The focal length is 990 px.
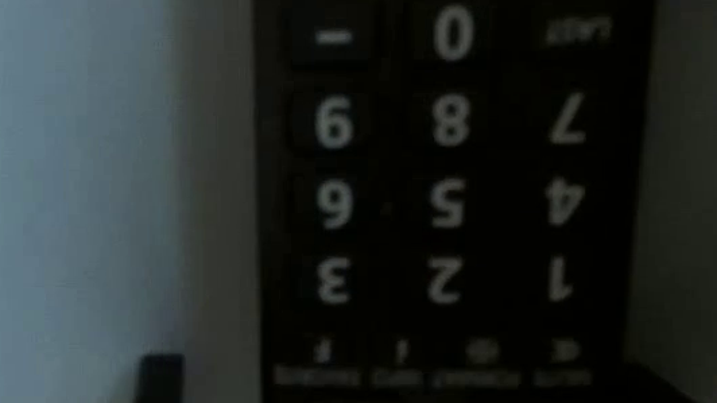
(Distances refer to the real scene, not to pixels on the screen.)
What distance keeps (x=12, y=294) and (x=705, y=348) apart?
108 millimetres

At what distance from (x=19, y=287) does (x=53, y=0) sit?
0.148ft

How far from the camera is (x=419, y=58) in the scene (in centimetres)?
12.3

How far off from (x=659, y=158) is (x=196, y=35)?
70 mm

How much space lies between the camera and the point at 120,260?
0.502 ft

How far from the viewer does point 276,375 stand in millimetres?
131

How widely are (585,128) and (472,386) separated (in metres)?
0.035

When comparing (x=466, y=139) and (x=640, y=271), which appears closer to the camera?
(x=466, y=139)

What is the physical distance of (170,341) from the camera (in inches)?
6.15

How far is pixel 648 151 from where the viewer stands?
15.3cm

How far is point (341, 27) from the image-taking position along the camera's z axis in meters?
0.123

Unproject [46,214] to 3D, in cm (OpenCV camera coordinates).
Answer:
(-4.9, 0.2, 15.1)

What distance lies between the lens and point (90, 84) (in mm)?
147

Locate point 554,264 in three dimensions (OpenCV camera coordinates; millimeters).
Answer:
(24, 8, 129)

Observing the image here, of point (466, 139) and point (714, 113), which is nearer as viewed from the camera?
point (466, 139)

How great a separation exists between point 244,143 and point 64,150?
0.028 meters

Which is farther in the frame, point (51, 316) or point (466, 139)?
point (51, 316)

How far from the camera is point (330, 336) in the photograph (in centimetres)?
13.0

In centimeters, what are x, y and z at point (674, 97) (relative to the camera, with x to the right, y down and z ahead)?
(4.4, -1.4, 15.2)

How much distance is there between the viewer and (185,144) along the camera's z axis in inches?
5.91
